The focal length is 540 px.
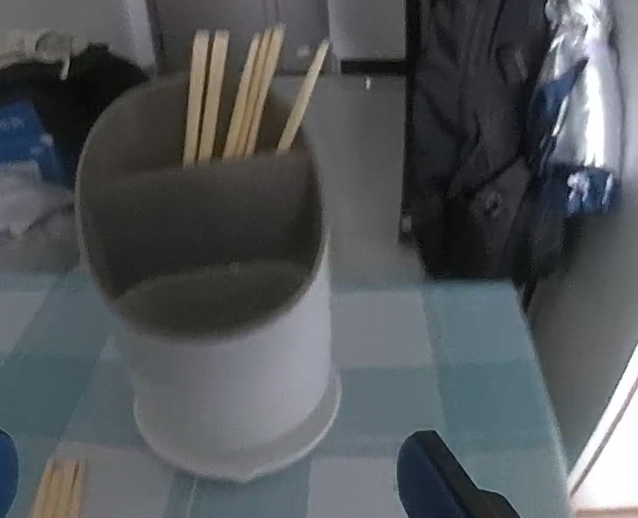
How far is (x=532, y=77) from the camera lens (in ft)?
1.457

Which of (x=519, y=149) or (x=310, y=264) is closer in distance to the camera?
(x=310, y=264)

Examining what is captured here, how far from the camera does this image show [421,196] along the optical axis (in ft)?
1.852

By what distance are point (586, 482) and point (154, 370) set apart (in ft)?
1.603

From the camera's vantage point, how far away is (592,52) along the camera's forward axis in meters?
0.390

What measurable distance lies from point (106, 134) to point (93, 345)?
17.0 cm

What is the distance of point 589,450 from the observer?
463 mm

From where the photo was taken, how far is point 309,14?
233.6 centimetres

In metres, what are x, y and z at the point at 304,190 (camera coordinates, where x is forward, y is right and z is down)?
(0.251, -0.006, -0.032)

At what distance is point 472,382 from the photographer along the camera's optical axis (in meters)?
0.321

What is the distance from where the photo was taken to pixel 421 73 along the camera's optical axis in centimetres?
49.7

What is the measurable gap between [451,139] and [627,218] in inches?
7.29

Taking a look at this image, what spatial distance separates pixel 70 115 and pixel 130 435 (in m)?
1.124

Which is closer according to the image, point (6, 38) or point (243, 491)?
point (243, 491)

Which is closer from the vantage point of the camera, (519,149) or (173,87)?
(173,87)

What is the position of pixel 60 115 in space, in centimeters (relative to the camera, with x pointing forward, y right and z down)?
(117.4, -61.1, -35.8)

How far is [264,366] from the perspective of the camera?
0.731ft
